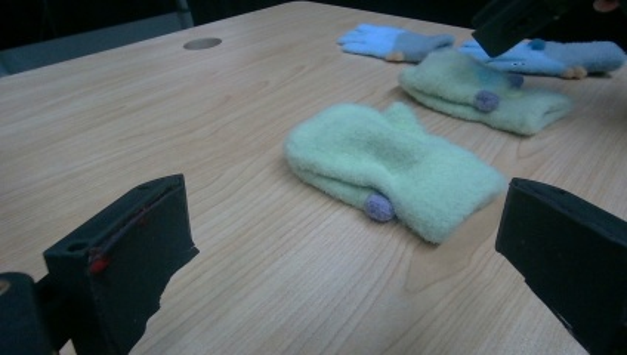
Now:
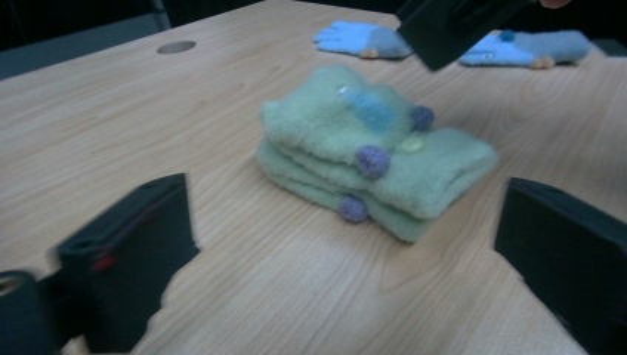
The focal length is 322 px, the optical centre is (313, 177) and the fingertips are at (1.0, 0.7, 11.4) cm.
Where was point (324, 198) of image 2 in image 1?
[350, 196]
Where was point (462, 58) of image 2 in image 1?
[490, 64]
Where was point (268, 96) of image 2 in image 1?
[292, 95]
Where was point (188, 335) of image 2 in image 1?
[201, 331]
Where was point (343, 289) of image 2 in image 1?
[368, 287]
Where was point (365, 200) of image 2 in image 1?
[391, 200]
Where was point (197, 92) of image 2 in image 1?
[222, 87]
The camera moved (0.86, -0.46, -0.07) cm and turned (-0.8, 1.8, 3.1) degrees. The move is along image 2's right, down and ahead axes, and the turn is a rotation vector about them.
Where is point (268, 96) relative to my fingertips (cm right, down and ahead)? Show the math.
Same point in image 1: (292, 95)
Lens distortion: small
Without the rotation = (292, 95) rotated by (0.8, -1.8, -3.1) degrees = (277, 92)
Parallax in x = 277 - 268 = 9 px, too small to triangulate
Depth ~ 28.7 cm
Right of the camera = (x - centre x) * depth / focal length = (268 - 313) * 28.7 / 322 = -4.0 cm
Down from the camera = (y - centre y) * depth / focal length = (96 - 177) * 28.7 / 322 = -7.2 cm
From the fingertips = (right, down, depth) - fingertips = (-4.0, -7.2, 28.7) - (1.0, 0.7, 11.4) = (-5.0, -7.9, 17.3) cm
If I closed now, would that point be between the fingertips? no
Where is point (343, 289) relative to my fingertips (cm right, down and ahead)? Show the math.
Same point in image 1: (368, 287)
Lens distortion: small
Without the rotation = (368, 287) rotated by (0.8, -1.8, -3.1) degrees = (363, 279)
Parallax in x = 363 - 343 = 20 px
Pixels from centre = 363 - 313 = 50 px
Depth = (focal length * move right - pixels from centre * move ahead) / parallax = (322 * 0.86 - 50 * (-0.07)) / 20 = (276.92 - (-3.5)) / 20 = 280.42 / 20 = 14.0 cm
Right of the camera = (x - centre x) * depth / focal length = (343 - 313) * 14.0 / 322 = 1.3 cm
Down from the camera = (y - centre y) * depth / focal length = (289 - 177) * 14.0 / 322 = 4.9 cm
From the fingertips = (right, down, depth) - fingertips = (1.3, 4.9, 14.0) - (1.0, 0.7, 11.4) = (0.3, 4.2, 2.6) cm
If I closed now, would that point be between the fingertips? no
